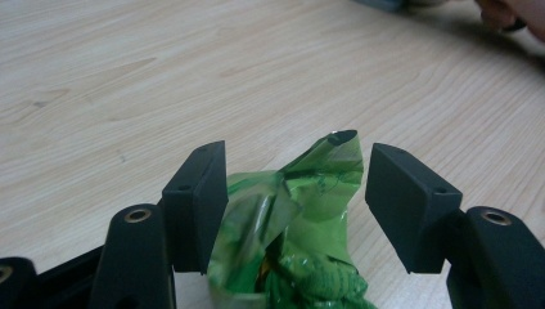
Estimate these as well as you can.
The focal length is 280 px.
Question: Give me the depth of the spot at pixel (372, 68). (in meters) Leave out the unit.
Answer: 0.251

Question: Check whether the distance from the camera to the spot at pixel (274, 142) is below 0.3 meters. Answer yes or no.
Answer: Yes

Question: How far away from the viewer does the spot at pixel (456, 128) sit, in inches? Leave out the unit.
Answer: 8.4

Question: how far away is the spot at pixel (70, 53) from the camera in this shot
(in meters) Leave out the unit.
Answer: 0.246

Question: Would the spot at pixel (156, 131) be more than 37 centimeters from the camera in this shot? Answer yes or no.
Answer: No

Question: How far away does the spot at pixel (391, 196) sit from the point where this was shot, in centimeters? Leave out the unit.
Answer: 8.6

